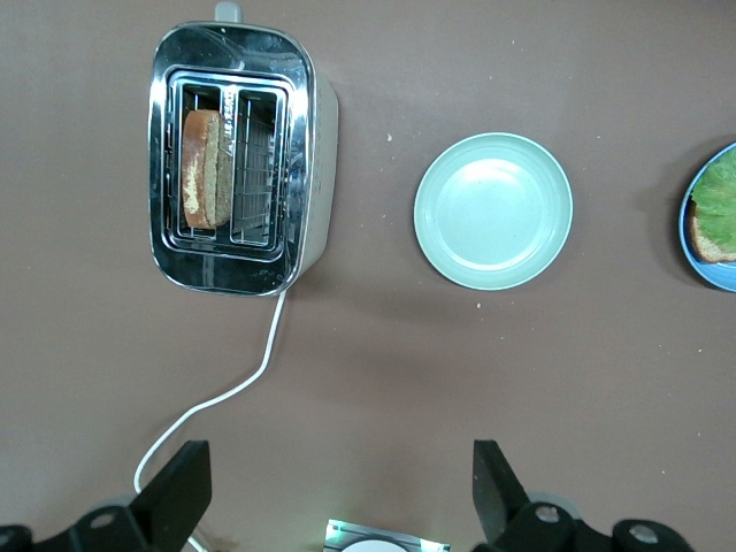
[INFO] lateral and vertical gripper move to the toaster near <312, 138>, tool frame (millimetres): 45 to the left, 171 up
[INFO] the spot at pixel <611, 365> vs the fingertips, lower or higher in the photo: higher
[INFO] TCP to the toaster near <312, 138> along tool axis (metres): 0.26
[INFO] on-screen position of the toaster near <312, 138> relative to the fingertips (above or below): above
